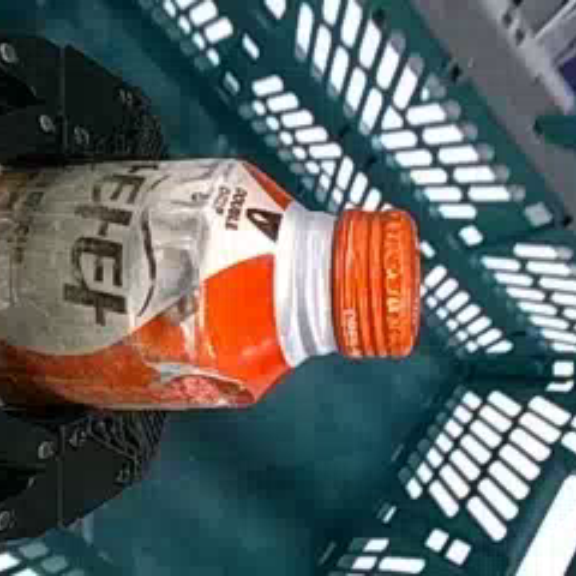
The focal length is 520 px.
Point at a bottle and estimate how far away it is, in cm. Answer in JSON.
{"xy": [140, 284], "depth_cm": 12.4}
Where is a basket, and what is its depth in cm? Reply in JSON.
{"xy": [543, 450], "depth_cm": 32.1}
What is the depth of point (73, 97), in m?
0.137
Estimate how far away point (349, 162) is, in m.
0.337
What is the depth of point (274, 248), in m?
0.128
